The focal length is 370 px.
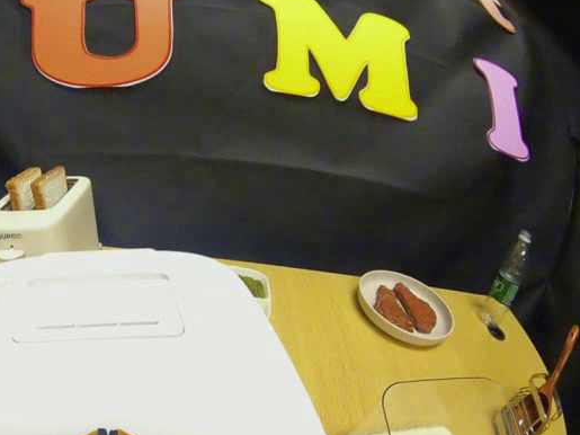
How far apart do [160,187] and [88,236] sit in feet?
0.681

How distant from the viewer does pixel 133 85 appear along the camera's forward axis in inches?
21.97

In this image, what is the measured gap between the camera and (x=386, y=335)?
0.522 m

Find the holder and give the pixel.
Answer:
(524, 419)

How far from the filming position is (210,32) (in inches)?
22.32

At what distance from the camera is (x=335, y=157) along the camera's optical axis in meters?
0.705

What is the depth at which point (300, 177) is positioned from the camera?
70.0 cm

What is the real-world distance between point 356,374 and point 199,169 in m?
0.465

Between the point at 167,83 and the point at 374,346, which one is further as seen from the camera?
the point at 167,83

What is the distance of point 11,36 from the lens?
0.447m

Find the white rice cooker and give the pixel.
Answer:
(105, 366)

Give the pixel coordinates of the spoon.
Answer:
[558, 364]

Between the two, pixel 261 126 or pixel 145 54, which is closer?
pixel 145 54

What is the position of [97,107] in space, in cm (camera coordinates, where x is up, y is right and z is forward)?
(23.8, -31.0, 55.0)

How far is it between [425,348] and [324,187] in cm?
37.7

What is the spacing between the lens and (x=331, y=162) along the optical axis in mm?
706

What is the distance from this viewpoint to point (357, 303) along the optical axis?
1.940 feet

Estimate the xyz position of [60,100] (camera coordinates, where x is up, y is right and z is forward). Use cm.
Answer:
(26.2, -37.1, 52.3)

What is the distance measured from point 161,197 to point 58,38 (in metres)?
0.404
